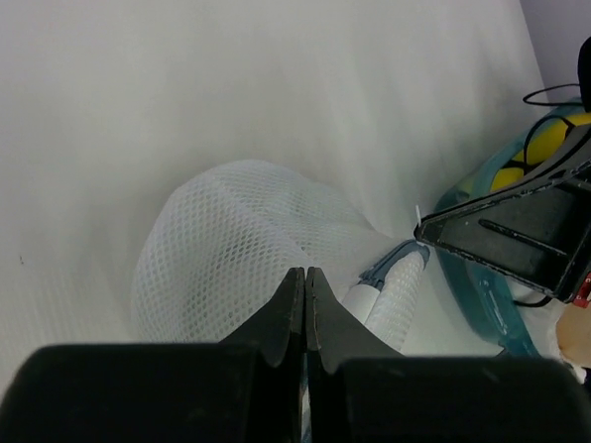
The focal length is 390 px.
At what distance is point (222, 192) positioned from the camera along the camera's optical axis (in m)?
0.222

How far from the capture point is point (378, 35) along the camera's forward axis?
0.435 metres

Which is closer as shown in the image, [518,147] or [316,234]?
[316,234]

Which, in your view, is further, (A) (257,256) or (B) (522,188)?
(B) (522,188)

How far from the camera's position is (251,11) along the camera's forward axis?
1.150ft

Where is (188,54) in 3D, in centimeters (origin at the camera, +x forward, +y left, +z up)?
(31.4, 8.6, 13.5)

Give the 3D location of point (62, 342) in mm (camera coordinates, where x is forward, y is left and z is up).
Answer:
(244, 147, -77)

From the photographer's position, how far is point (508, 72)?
1.896 ft

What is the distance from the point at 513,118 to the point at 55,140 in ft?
1.908

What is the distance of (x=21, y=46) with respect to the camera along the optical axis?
25.4 cm

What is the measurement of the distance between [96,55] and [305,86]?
0.179m

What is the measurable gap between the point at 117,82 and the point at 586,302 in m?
0.328

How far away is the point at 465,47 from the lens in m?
0.526

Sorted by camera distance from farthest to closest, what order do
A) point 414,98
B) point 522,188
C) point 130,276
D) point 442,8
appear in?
point 442,8 > point 414,98 > point 130,276 > point 522,188

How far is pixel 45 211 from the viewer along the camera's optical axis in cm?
24.9

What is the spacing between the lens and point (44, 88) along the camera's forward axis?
25.8 cm

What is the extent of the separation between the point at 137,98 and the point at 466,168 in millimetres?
391

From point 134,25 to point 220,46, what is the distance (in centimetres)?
6.8

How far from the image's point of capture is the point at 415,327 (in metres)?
0.405

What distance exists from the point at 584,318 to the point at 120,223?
37.3 cm

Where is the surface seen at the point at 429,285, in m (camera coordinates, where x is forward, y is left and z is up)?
(0.425, -0.149, -0.072)

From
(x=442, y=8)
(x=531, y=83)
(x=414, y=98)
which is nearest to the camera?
(x=414, y=98)

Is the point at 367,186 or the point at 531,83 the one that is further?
the point at 531,83
